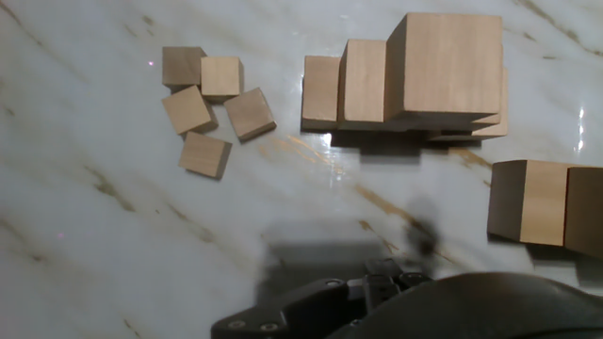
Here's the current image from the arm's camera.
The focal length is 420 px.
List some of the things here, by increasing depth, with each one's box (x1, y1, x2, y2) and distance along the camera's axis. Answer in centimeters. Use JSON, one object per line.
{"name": "large wooden block", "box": [385, 13, 502, 121], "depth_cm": 21.6}
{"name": "large wooden block", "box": [337, 40, 386, 129], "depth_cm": 26.2}
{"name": "large wooden block", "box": [564, 168, 603, 259], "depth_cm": 28.4}
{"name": "large wooden block", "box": [487, 160, 577, 246], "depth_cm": 30.3}
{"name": "large wooden block", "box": [302, 56, 341, 130], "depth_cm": 30.9}
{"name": "large wooden block", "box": [429, 68, 509, 141], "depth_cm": 31.2}
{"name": "small wooden cube", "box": [224, 88, 276, 141], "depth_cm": 32.7}
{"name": "small wooden cube", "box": [178, 132, 232, 179], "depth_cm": 32.8}
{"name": "small wooden cube", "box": [162, 47, 206, 92], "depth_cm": 32.8}
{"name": "small wooden cube", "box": [162, 86, 218, 135], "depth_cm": 32.8}
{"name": "small wooden cube", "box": [201, 56, 244, 103], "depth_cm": 32.8}

